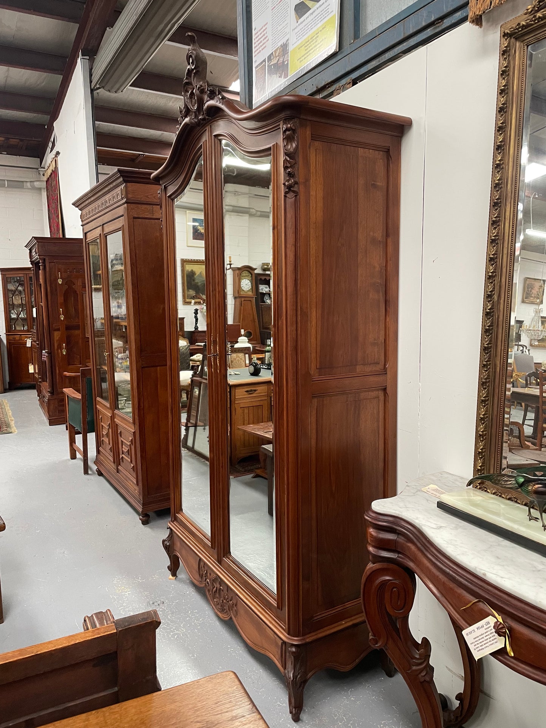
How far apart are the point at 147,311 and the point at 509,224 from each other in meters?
2.52

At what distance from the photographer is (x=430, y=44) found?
1.69 meters

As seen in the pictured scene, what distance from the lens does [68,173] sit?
6445 mm

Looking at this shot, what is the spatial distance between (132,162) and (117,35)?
4346 millimetres

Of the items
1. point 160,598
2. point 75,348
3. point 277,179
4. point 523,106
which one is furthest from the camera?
point 75,348

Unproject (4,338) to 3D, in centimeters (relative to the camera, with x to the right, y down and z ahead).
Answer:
(-475, -45, 891)

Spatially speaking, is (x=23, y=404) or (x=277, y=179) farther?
(x=23, y=404)

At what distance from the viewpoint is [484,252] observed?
1.59m

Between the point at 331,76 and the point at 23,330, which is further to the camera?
the point at 23,330

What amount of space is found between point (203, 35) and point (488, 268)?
14.6ft

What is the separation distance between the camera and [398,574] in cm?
139

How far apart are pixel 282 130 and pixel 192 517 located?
6.26ft

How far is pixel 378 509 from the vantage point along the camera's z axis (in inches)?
56.1

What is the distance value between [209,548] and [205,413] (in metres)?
0.64

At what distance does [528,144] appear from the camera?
54.4 inches

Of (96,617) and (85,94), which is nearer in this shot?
(96,617)

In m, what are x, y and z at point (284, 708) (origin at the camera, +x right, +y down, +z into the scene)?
(0.04, 1.27, 1.86)

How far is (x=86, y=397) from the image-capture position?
446 centimetres

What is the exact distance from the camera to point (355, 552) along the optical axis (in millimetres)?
1953

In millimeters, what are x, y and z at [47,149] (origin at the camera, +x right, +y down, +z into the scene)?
(-3768, -3573, 8398)

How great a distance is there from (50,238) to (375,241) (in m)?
5.37

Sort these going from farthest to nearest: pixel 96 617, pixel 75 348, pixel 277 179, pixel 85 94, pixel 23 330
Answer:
1. pixel 23 330
2. pixel 75 348
3. pixel 85 94
4. pixel 277 179
5. pixel 96 617

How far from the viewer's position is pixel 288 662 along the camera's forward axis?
1812 millimetres
